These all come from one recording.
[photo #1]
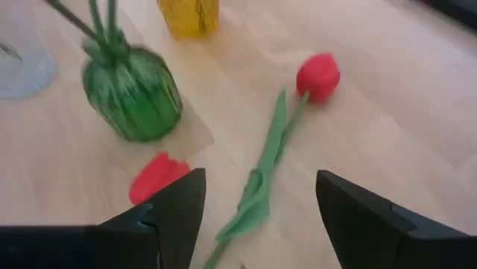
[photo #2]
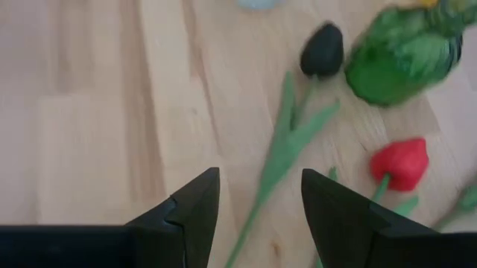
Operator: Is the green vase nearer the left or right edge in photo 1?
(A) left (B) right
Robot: (A) left
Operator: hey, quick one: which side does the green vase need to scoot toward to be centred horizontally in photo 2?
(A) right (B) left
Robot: (B) left
